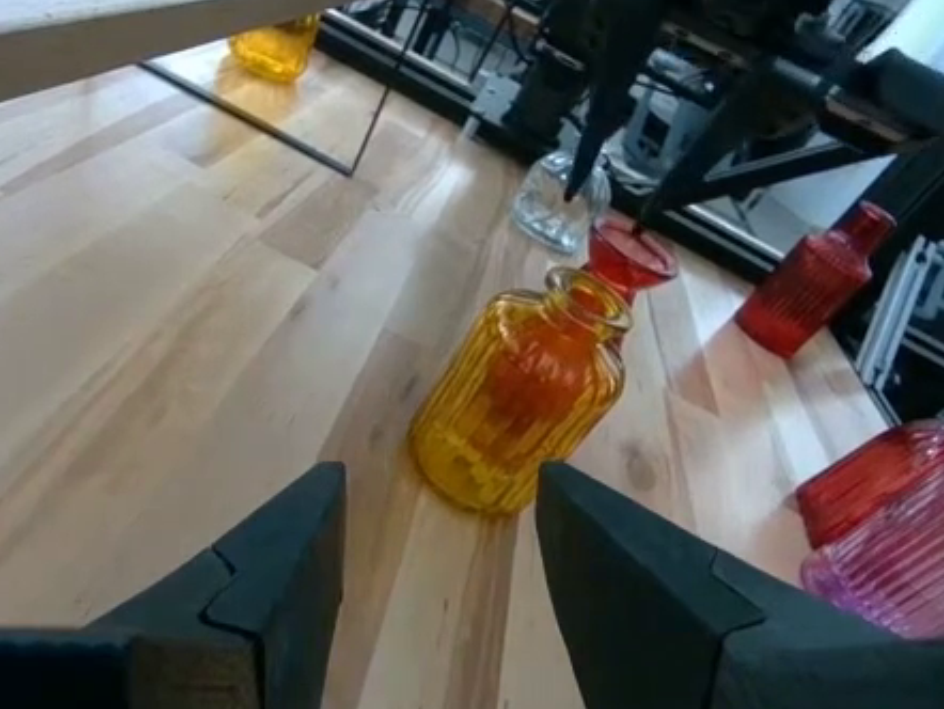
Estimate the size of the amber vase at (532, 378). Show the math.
Actual size ≈ 10.1 cm
Opposite edges: (446, 497), (601, 285)
Size in pixels = √((601 - 446)² + (497 - 285)²) = 263 px
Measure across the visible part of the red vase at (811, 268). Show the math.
Actual size ≈ 5.7 cm
Opposite edges: (792, 249), (845, 302)
Size in pixels = √((845 - 792)² + (302 - 249)²) = 75 px
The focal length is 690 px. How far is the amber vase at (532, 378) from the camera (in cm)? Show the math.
Distance = focal length · actual size / size in pixels = 690 · 10.1 / 263 = 26.5 cm
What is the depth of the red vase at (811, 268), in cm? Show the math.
Distance = focal length · actual size / size in pixels = 690 · 5.7 / 75 = 52.4 cm
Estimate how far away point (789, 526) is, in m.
0.38
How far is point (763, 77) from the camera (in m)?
0.26
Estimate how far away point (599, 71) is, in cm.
27.7
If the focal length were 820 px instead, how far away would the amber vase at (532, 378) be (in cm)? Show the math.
Distance = focal length · actual size / size in pixels = 820 · 10.1 / 263 = 31.5 cm
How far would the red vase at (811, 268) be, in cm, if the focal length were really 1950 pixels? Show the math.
Distance = focal length · actual size / size in pixels = 1950 · 5.7 / 75 = 148.2 cm
